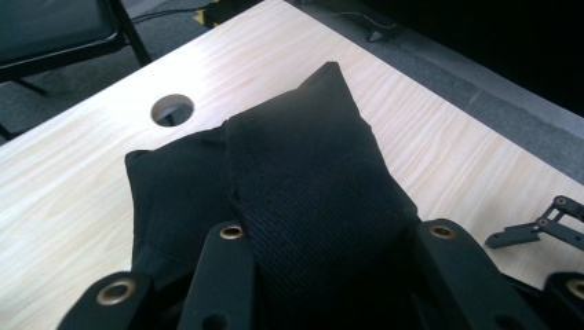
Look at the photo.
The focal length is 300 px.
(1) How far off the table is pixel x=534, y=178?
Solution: about 0.0cm
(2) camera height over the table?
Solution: about 27.9cm
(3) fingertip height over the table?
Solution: about 17.7cm
